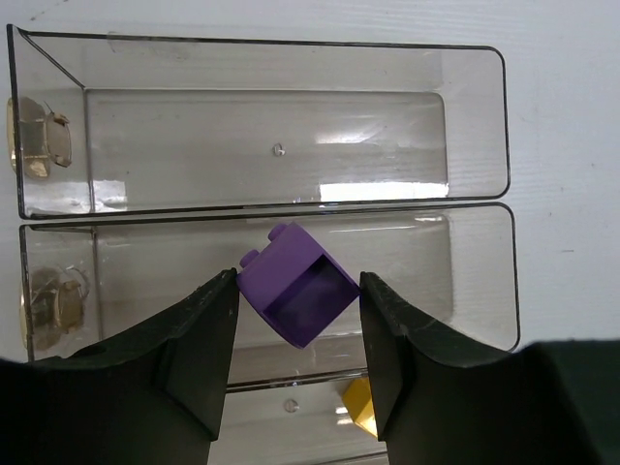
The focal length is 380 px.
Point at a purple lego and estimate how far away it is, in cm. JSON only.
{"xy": [295, 286], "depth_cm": 14.6}
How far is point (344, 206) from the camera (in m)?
0.24
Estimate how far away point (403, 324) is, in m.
0.09
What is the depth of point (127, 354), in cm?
7.2
